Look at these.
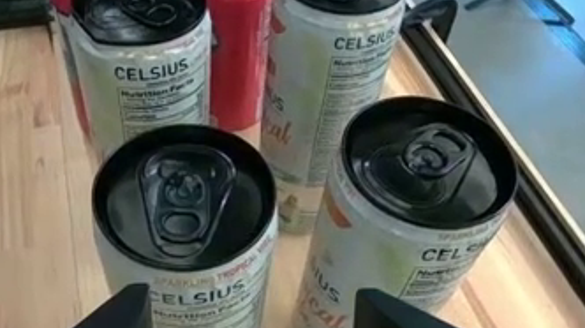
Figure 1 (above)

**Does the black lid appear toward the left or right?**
Left

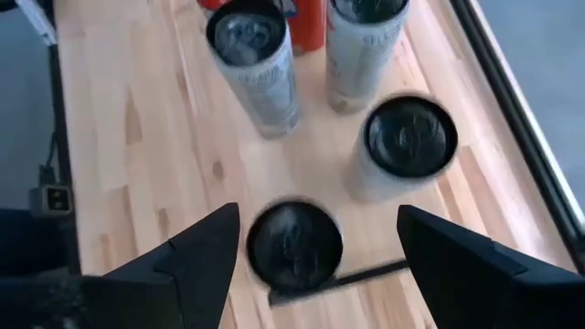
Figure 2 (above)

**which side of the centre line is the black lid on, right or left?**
Right

